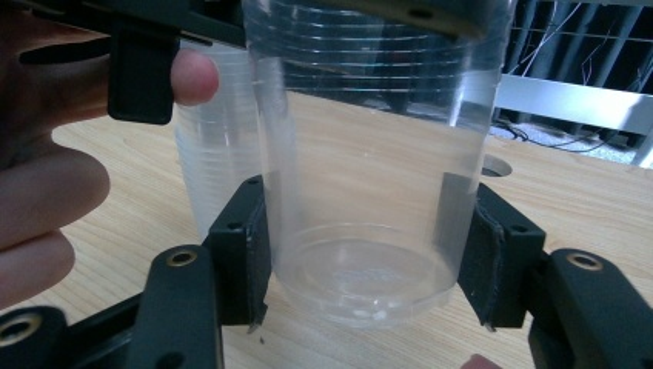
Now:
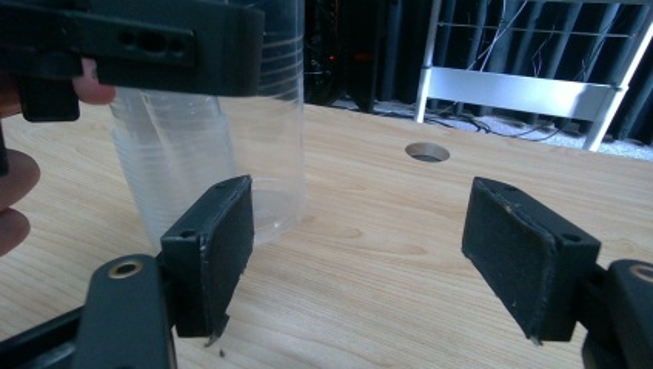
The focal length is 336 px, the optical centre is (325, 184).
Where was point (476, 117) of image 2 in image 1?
[513, 124]
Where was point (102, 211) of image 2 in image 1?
[150, 208]
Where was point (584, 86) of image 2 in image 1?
[639, 97]
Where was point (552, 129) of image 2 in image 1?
[596, 141]
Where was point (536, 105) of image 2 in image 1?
[583, 115]
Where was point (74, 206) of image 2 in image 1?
[123, 201]
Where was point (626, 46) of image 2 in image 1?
out of view
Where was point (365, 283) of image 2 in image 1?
[431, 311]
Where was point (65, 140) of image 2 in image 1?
[113, 131]
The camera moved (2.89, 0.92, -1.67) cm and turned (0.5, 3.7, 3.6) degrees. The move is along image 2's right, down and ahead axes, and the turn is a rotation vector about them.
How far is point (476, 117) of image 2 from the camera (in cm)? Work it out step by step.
Match in image 1: (513, 124)
Lens distortion: small
Corrected for the turn = (513, 124) rotated by (-0.5, -3.7, -3.6) degrees = (481, 118)
Parallax in x = 481 − 476 = 5 px, too small to triangulate
Depth ≈ 203.8 cm
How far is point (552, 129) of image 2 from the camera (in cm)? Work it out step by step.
Match in image 1: (596, 141)
Lens distortion: small
Corrected for the turn = (596, 141) rotated by (-0.5, -3.7, -3.6) degrees = (559, 130)
Parallax in x = 559 − 552 = 7 px, too small to triangulate
Depth ≈ 187.6 cm
